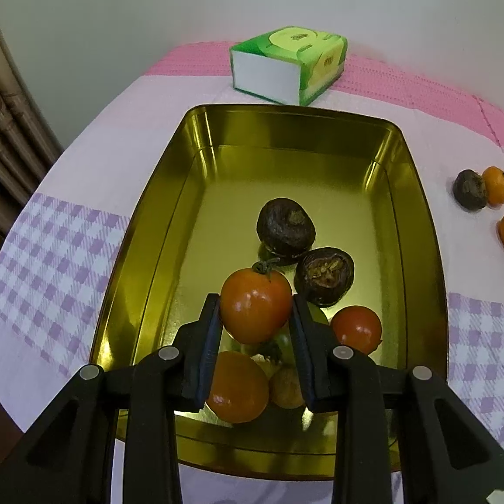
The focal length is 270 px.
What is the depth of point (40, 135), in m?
0.696
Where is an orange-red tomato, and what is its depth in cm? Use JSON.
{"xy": [256, 303], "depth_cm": 10.4}
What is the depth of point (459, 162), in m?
0.230
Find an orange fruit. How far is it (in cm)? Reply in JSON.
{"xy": [236, 388], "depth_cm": 11.2}
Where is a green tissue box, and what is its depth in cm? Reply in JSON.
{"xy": [289, 63], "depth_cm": 23.2}
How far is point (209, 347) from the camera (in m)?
0.085
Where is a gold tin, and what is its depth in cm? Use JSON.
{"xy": [293, 129], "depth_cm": 21.1}
